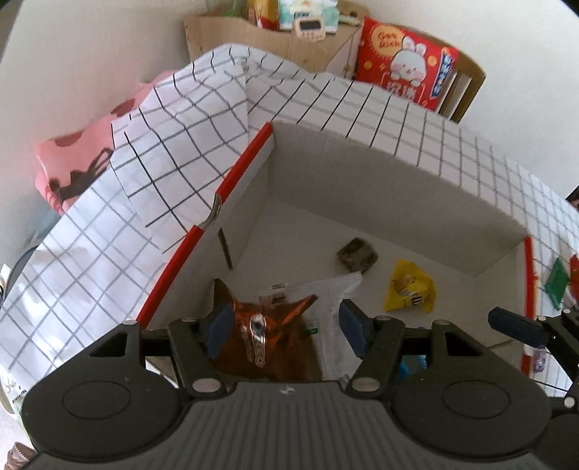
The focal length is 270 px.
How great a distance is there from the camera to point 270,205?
0.973 feet

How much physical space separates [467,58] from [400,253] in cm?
90.1

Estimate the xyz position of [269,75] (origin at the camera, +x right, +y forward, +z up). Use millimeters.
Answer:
(-29, 417, 295)

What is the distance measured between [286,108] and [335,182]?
8.38 inches

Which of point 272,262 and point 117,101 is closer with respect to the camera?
point 272,262

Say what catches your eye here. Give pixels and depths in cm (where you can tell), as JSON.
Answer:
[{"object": "white packet", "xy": [337, 300]}, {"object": "pink bag", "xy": [72, 170], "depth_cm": 30.1}, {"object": "dark brown square snack", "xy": [356, 255], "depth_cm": 25.2}, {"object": "orange-brown foil packet", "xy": [268, 336]}]

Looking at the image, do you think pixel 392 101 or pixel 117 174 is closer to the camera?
pixel 117 174

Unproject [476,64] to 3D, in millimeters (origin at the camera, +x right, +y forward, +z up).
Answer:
(664, 614, 616)

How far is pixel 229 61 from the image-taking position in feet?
1.264

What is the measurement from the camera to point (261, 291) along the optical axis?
0.825ft

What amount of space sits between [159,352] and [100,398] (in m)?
0.040

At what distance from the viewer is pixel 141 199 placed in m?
0.288

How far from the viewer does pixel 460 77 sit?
694 millimetres

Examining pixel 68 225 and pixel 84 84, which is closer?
pixel 68 225

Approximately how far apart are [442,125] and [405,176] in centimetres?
30.8

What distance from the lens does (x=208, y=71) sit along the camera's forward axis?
0.375m

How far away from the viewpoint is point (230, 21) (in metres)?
0.406

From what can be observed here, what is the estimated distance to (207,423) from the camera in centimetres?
4.5
